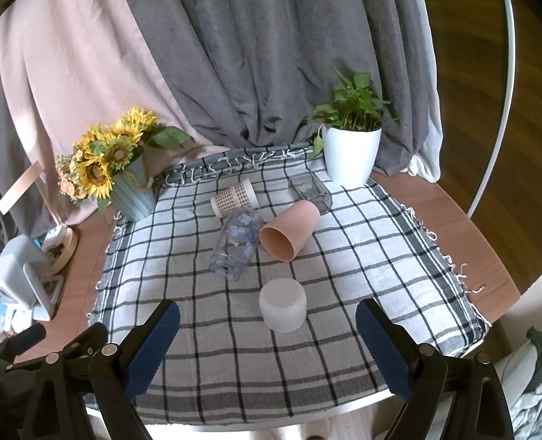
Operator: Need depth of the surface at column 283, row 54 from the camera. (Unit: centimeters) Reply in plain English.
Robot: Measured from the camera, the surface at column 283, row 54 is 42.4 centimeters away.
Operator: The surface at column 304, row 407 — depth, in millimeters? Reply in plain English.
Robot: Relative to the camera, the surface at column 304, row 407 sits at a depth of 225 millimeters.
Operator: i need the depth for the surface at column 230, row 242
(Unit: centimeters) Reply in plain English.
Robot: From the viewpoint of this photo, the surface at column 230, row 242 is 36.6 centimeters away.
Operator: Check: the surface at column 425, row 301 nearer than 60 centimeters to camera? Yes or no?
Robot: yes
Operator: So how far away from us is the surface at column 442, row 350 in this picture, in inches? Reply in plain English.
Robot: The z-distance from the camera to the surface at column 442, row 350 is 9.4 inches.
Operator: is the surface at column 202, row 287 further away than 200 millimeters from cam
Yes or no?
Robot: yes
